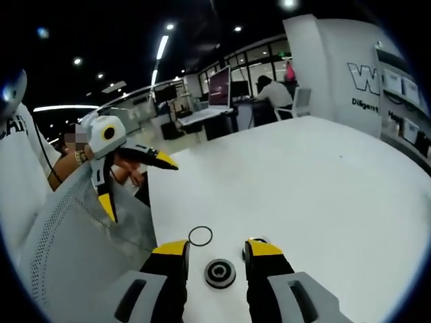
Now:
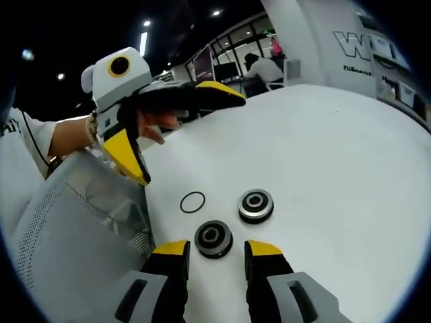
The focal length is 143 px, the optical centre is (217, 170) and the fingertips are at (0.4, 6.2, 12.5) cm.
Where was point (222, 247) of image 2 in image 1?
[228, 281]
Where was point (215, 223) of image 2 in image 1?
[222, 261]
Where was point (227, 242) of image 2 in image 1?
[233, 277]
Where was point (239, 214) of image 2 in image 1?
[242, 254]
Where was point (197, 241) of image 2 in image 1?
[206, 274]
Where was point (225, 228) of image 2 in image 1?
[231, 266]
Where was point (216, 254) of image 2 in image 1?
[223, 286]
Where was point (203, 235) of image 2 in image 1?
[212, 271]
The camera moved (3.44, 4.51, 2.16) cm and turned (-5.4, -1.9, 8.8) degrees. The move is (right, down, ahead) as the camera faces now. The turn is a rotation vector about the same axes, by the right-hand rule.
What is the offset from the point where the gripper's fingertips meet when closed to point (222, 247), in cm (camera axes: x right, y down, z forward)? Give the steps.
Match in image 1: (228, 281)
Lens distortion: too large to triangulate
Estimated depth ≈ 13.1 cm
Right of the camera ≈ 0.5 cm
Down from the camera ≈ 7.9 cm
From the fingertips = (right, down, depth) - fingertips = (0.5, 7.9, 13.1) - (0.4, 6.2, 12.5) = (0.1, 1.7, 0.6) cm
If I closed now, would that point be between the fingertips? maybe
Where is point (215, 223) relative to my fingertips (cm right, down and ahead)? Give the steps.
Match in image 1: (222, 261)
Lens distortion: too large to triangulate
Estimated depth ≈ 15.7 cm
Right of the camera ≈ -0.3 cm
Down from the camera ≈ 6.0 cm
From the fingertips = (right, down, depth) - fingertips = (-0.3, 6.0, 15.7) - (0.4, 6.2, 12.5) = (-0.7, -0.2, 3.2) cm
If I closed now, would that point be between the fingertips? no
